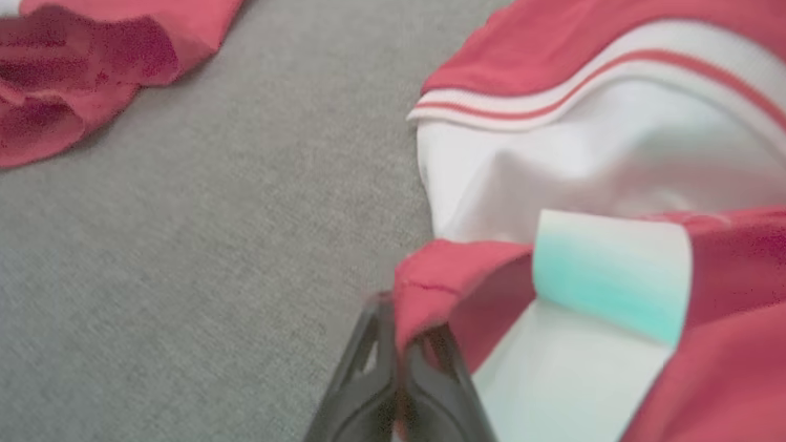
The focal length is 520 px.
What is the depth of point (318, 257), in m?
0.154
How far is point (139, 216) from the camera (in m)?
0.180
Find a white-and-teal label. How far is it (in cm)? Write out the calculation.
Position in the image: (604, 307)
Endpoints: (510, 330), (648, 388)
Apparent span = √((648 − 510)² + (388 − 330)²) = 150 px
Actual span ≈ 2.5 cm
Distance = focal length × actual span / apparent span = 520 × 2.5 / 150 = 8.7 cm
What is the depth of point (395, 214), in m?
0.159
